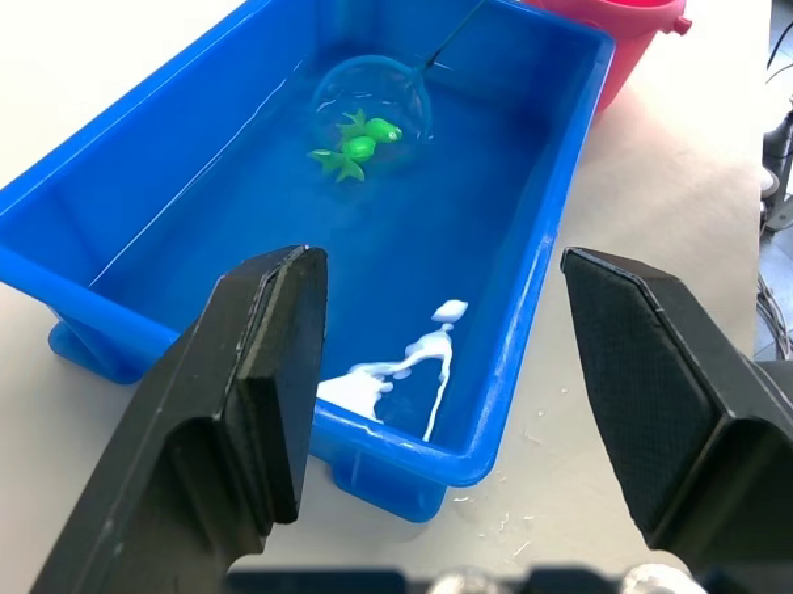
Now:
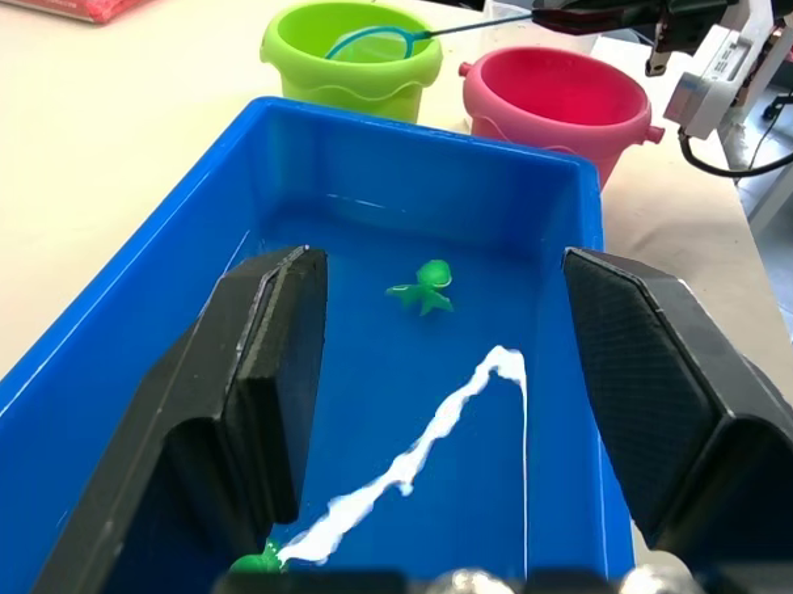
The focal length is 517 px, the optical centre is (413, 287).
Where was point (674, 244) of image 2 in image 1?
[687, 143]
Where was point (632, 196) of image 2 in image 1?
[661, 95]
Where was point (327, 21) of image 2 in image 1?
out of view
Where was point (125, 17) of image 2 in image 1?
out of view
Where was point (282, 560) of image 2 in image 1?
hidden
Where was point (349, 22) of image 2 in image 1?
out of view
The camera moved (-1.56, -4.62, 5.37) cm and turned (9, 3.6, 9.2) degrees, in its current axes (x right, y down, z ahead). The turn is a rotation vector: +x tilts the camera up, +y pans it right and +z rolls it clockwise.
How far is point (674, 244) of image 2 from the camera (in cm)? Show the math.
Match in image 1: (687, 143)
Lens distortion: small
Without the rotation = (687, 143) rotated by (-9, -3.6, -9.2) degrees = (620, 194)
Parallax in x = 620 - 674 = -54 px
Pixels from centre = 620 - 413 = 207 px
Depth = (focal length · move right - pixels from centre · move ahead) / parallax = (517 · (-1.56) - 207 · 5.37) / (-54) = (-806.52 - 1111.59) / (-54) = -1918.11 / (-54) = 35.5 cm
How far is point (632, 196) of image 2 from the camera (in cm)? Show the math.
Match in image 1: (661, 95)
Lens distortion: small
Without the rotation = (661, 95) rotated by (-9, -3.6, -9.2) degrees = (587, 155)
Parallax in x = 587 - 632 = -45 px
Pixels from centre = 587 - 413 = 174 px
Depth = (focal length · move right - pixels from centre · move ahead) / parallax = (517 · (-1.56) - 174 · 5.37) / (-45) = (-806.52 - 934.38) / (-45) = -1740.9 / (-45) = 38.7 cm
